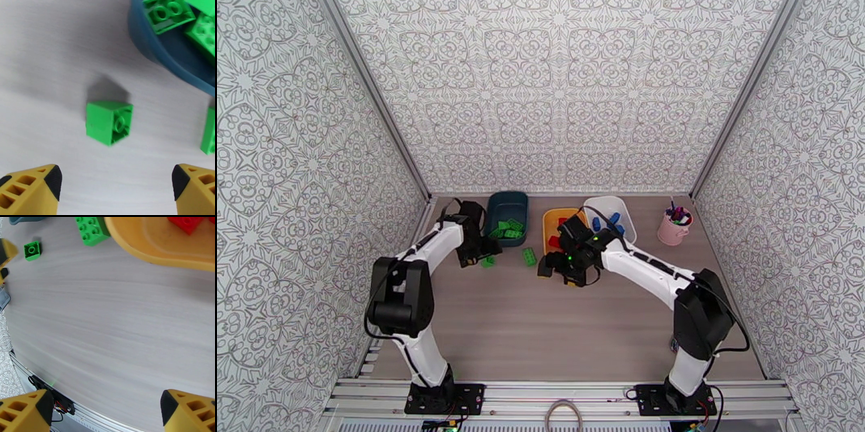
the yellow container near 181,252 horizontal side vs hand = right
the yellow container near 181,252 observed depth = 0.130 m
